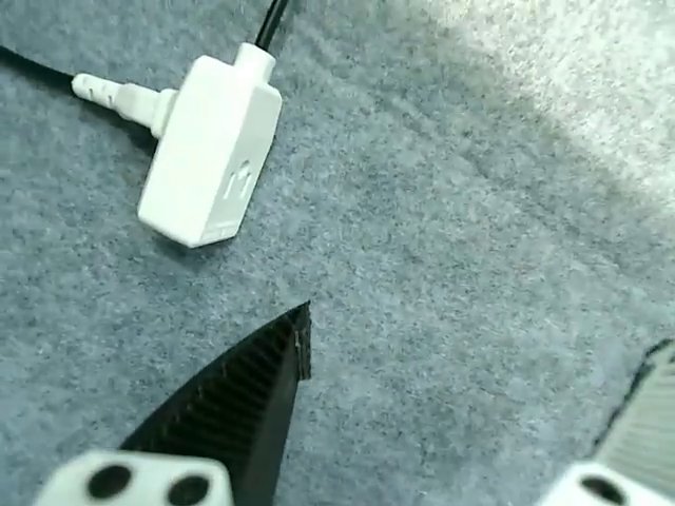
### I'd like the real length of the white socket, please. Tell me briefly.
My estimate is 5.6 cm.

### the white socket, width
Tell me briefly.
It's about 3.0 cm across.

### Guess how far the white socket is from the lens. Tell me briefly.
It's about 12.3 cm away.

